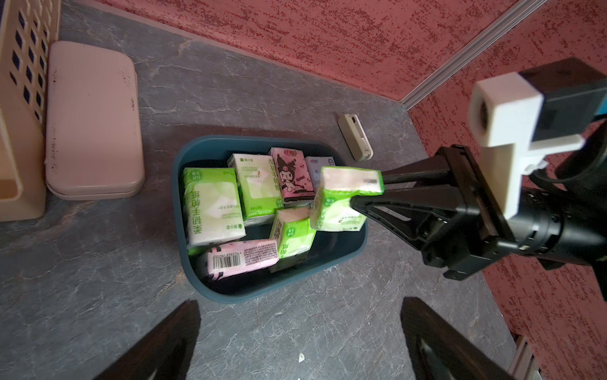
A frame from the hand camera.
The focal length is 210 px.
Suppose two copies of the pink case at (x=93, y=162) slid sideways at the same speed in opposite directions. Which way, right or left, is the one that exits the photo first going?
left

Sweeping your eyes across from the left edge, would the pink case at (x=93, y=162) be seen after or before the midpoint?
before

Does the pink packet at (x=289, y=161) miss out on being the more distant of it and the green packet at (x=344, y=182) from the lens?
no

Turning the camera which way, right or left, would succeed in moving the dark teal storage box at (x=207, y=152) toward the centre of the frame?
left

